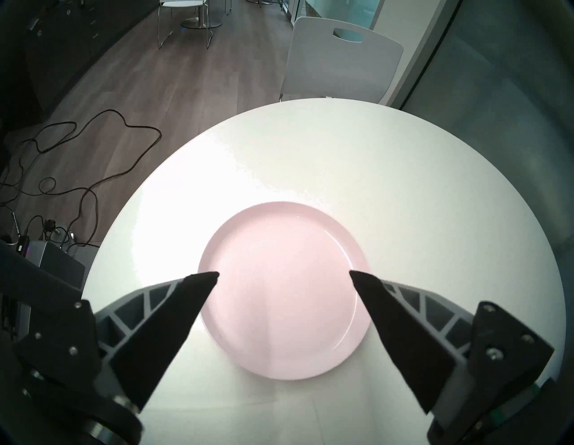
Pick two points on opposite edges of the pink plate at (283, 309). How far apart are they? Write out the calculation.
True size ~ 19.6 cm
Edge pixels: (281, 201), (286, 379)
Size in the image = sqrt((286 - 281)**2 + (379 - 201)**2) = 178 px
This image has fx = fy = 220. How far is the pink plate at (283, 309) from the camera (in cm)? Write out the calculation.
Depth = focal length * true size / size in the image = 220 * 19.6 / 178 = 24.2 cm
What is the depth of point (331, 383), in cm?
19.3
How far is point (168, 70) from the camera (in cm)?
184.0
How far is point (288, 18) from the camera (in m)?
3.300
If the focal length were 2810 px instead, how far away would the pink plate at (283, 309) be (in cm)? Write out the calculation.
Depth = focal length * true size / size in the image = 2810 * 19.6 / 178 = 309.4 cm
